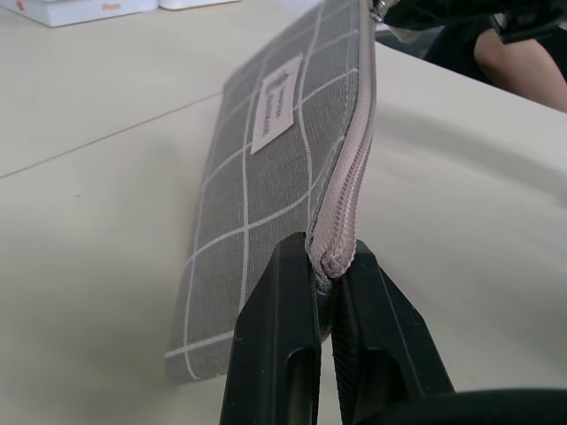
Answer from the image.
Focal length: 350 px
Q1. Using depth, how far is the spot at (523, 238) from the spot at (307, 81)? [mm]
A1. 212 mm

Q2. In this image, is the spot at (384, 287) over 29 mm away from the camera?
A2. yep

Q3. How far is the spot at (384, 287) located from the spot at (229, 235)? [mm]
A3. 94 mm

